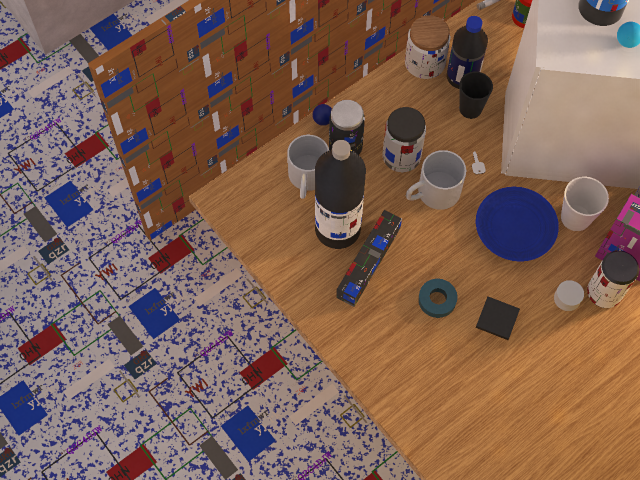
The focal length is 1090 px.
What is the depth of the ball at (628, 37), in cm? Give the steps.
Actual size ≈ 4.0 cm
Edges: (628, 22), (628, 47)
Apparent size = 47 - 22 = 25 px
Distance from the camera = focal length × actual size / apparent size = 1090 × 4.0 / 25 = 174.4 cm
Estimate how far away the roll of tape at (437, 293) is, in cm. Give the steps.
Actual size ≈ 7.3 cm
Edges: (437, 279), (437, 317)
Apparent size = 317 - 279 = 38 px
Distance from the camera = focal length × actual size / apparent size = 1090 × 7.3 / 38 = 209.4 cm
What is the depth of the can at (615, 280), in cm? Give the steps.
Actual size ≈ 6.5 cm
Edges: (597, 269), (628, 289)
Apparent size = √((628 - 597)² + (289 - 269)²) = 37 px
Distance from the camera = focal length × actual size / apparent size = 1090 × 6.5 / 37 = 191.5 cm
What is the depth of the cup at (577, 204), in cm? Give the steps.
Actual size ≈ 10.0 cm
Edges: (562, 220), (600, 182)
Apparent size = √((600 - 562)² + (220 - 182)²) = 54 px
Distance from the camera = focal length × actual size / apparent size = 1090 × 10.0 / 54 = 201.9 cm
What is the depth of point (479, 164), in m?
2.139
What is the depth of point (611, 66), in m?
1.799
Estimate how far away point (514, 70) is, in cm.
209.5
